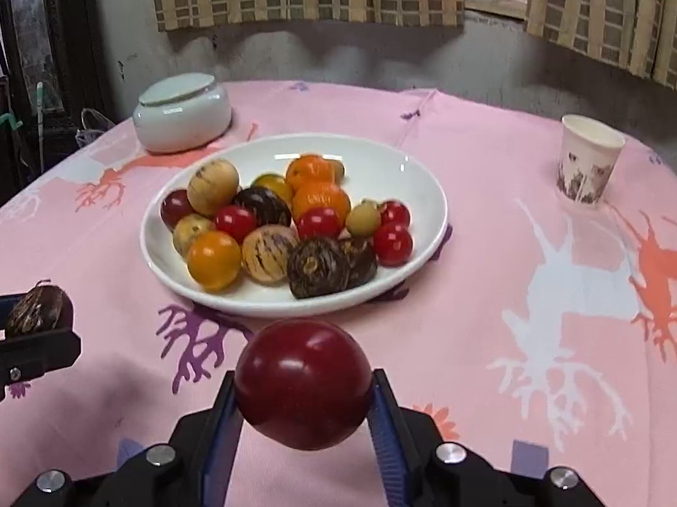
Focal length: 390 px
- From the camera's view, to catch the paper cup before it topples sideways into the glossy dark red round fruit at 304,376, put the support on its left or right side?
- Left.
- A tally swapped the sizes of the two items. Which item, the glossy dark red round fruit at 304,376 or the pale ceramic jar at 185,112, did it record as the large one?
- The glossy dark red round fruit.
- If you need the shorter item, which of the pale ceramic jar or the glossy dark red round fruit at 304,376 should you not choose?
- The pale ceramic jar.
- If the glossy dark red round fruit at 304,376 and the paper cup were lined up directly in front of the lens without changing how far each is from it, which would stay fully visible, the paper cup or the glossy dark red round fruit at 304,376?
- The glossy dark red round fruit.
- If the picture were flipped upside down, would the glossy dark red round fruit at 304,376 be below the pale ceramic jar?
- No.
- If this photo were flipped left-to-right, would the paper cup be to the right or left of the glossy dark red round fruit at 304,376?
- Left.
